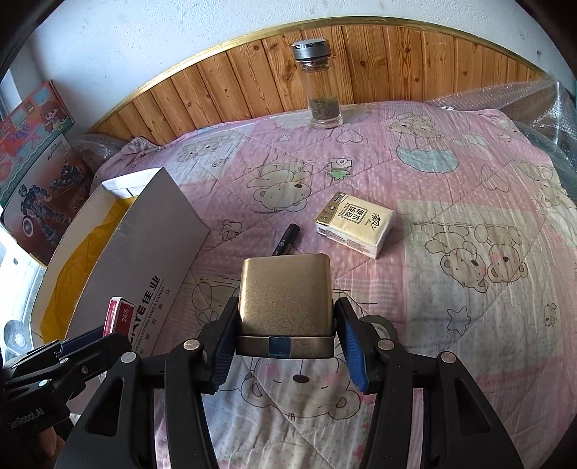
Cutting away the image from the top down, is the jar gone before the tape roll?
Yes
A scanner reads this picture one horizontal line at a time, beginning with the bottom line. Which of the jar or the tape roll does it reach first?
The tape roll
